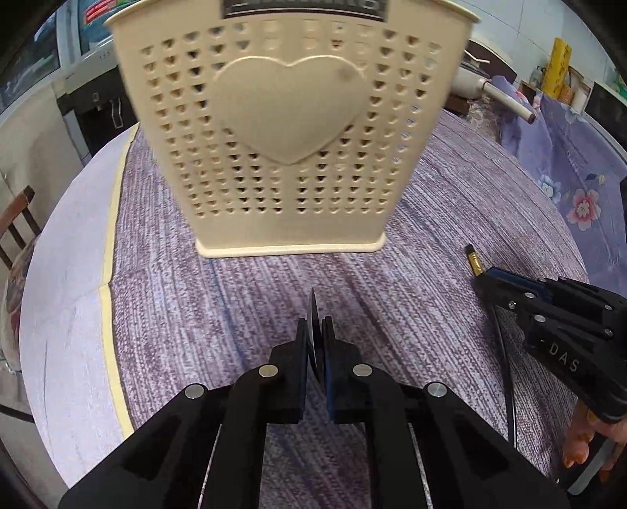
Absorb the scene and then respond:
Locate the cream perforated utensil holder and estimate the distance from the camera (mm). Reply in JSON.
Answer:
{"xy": [290, 129], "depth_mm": 84}

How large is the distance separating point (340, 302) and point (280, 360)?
0.062 metres

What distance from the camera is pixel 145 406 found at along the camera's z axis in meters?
0.094

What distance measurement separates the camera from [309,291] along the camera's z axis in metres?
0.142

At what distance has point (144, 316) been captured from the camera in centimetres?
12.4

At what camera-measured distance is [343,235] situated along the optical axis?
0.492 ft

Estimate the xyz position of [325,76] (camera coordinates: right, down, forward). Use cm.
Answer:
(0.4, -6.5, 6.5)

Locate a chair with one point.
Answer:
(15, 219)

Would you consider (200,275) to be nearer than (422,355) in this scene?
No

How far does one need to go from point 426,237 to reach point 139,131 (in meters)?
0.436

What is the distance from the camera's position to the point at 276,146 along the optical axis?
0.296 feet

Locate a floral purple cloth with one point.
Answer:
(579, 176)

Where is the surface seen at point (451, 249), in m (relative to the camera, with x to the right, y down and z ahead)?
(0.108, -0.010, 0.168)

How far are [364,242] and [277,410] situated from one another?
0.398 ft

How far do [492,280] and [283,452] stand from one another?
0.162m

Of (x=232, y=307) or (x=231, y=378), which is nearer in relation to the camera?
(x=231, y=378)

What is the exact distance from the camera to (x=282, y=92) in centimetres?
6.9

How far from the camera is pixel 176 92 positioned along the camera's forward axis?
6.1 centimetres

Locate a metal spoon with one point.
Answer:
(313,309)

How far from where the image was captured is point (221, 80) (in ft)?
0.202

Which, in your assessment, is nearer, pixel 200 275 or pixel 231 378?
pixel 231 378
